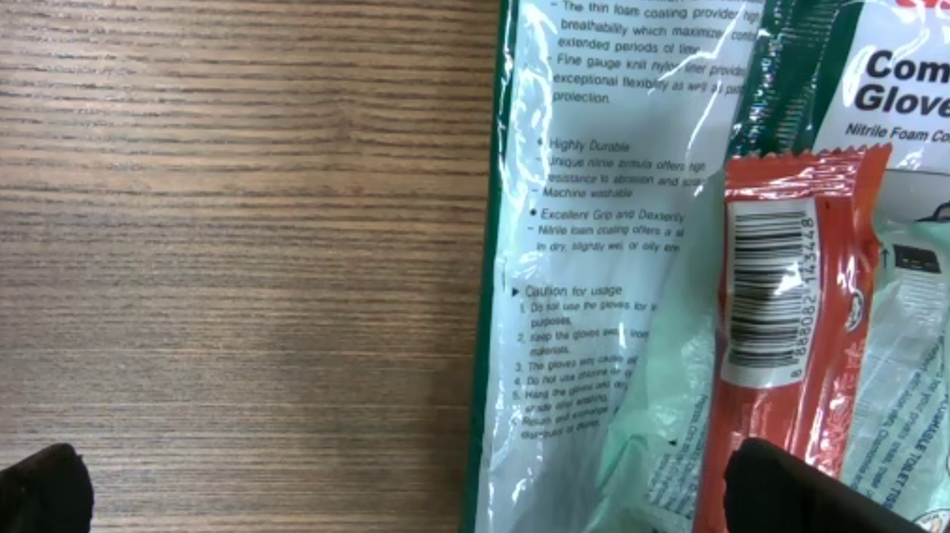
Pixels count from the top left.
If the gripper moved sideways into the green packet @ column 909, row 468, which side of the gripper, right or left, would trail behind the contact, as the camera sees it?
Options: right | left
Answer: left
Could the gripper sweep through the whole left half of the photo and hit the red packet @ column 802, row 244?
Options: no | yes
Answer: no
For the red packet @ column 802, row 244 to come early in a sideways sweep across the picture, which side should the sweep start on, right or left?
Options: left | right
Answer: right
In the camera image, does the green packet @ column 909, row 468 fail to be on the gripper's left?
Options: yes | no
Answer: yes
